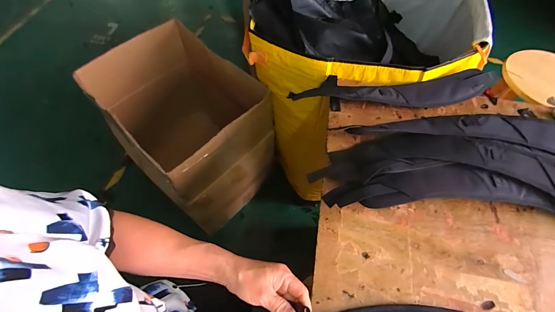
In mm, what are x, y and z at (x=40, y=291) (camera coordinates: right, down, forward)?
(-169, 97, 194)

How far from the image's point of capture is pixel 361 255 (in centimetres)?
44.8

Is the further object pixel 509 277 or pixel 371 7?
pixel 371 7

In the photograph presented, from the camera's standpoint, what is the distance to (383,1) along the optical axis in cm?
99.9

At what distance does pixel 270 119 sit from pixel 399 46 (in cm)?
60.2

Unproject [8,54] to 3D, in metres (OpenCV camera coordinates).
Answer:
(-1.649, -0.618, 1.662)

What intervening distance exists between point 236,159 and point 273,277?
560 millimetres

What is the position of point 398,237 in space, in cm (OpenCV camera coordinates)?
(20.7, 13.9, 46.3)

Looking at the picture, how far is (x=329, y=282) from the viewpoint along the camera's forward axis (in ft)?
1.398

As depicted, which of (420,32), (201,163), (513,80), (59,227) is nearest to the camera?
(59,227)

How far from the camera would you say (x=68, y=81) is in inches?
63.35

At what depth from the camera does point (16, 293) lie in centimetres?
18.0

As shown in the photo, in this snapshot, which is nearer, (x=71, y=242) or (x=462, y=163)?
(x=71, y=242)

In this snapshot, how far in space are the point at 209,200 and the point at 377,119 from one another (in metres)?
0.587

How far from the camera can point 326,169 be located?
1.675 ft

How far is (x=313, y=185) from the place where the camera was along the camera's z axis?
1.043m

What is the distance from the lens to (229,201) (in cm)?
100.1

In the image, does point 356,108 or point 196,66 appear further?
point 196,66

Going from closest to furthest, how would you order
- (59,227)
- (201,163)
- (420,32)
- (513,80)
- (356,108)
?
(59,227), (356,108), (201,163), (513,80), (420,32)

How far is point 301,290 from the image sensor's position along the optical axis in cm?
35.3

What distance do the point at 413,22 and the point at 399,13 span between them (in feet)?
0.200

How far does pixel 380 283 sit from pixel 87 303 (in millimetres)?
387

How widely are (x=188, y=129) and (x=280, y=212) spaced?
652 millimetres
